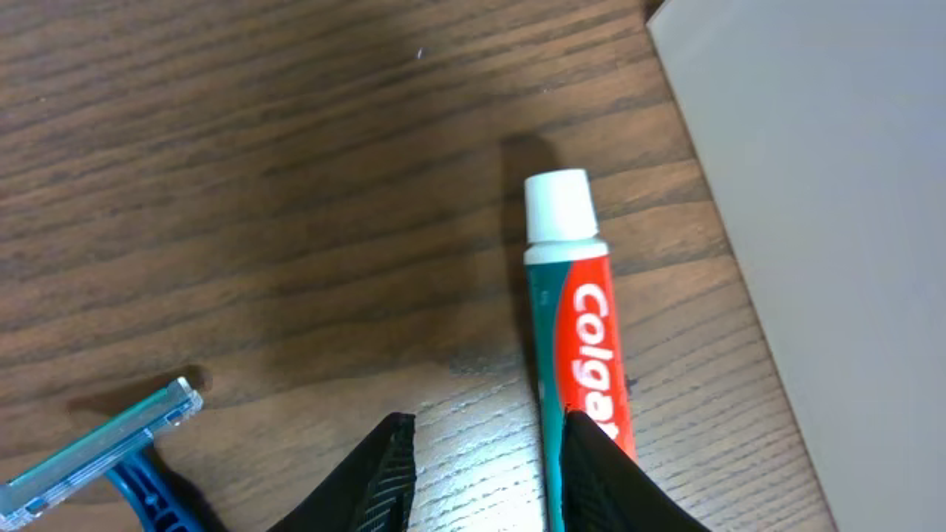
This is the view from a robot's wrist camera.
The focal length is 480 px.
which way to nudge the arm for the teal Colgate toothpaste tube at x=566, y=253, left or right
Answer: right
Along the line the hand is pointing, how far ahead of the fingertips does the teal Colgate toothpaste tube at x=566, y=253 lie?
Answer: 3.9 cm
